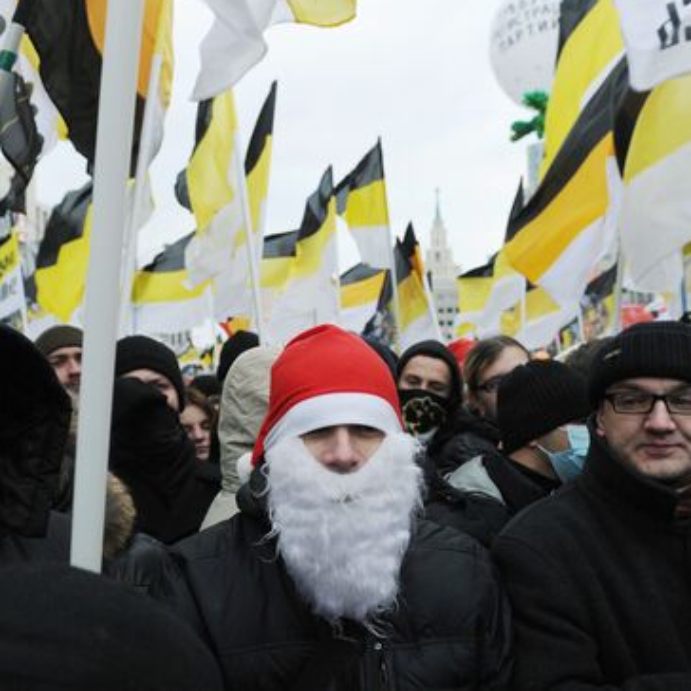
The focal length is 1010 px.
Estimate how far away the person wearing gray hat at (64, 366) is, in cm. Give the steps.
Edge pixels: (36, 338), (77, 401)
Physical span: about 34.4 cm
Span in the image = sqrt((77 - 36)^2 + (401 - 338)^2) = 75 px
Distance from the camera = focal length * physical span / span in the image = 1010 * 34.4 / 75 = 463.3 cm
